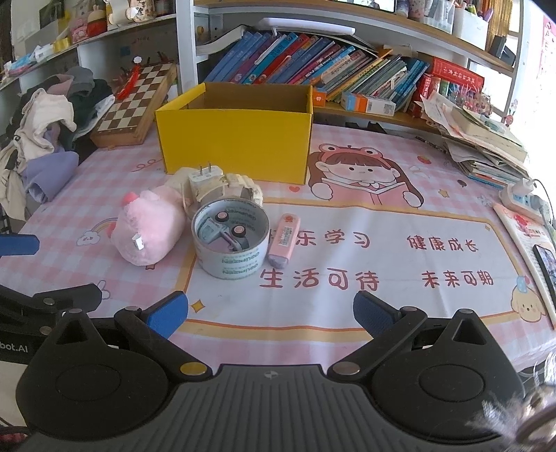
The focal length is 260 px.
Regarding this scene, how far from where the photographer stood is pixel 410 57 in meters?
0.560

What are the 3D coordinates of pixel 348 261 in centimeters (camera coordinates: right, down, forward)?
(9.3, 3.5, 29.5)

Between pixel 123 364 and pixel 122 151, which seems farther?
pixel 122 151

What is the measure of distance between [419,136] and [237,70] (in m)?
0.550

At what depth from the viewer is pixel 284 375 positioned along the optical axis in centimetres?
5.4

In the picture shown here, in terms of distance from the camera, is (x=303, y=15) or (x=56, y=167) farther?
(x=303, y=15)

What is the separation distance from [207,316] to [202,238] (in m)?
0.082

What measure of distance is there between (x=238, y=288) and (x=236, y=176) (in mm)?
125

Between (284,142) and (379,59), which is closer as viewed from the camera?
(284,142)

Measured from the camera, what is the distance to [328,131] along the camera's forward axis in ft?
1.910

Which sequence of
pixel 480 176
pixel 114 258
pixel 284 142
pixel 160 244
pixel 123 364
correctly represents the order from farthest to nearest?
pixel 480 176
pixel 284 142
pixel 114 258
pixel 160 244
pixel 123 364

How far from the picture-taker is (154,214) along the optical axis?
247 millimetres

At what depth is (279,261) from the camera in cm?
27.9

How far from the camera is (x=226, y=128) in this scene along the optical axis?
0.352m

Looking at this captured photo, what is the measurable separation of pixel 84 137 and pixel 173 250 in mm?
462

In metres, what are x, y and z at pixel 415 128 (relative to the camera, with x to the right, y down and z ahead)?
(0.409, -0.290, 0.603)

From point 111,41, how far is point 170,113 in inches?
29.32

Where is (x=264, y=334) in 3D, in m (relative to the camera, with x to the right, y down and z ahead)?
(-0.005, 0.095, 0.228)

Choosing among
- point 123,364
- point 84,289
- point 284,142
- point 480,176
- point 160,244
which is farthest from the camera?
point 480,176

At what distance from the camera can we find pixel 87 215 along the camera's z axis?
0.344 metres

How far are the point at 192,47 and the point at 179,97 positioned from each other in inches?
9.05

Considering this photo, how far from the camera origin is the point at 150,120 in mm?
536

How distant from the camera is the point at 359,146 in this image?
1.737 feet
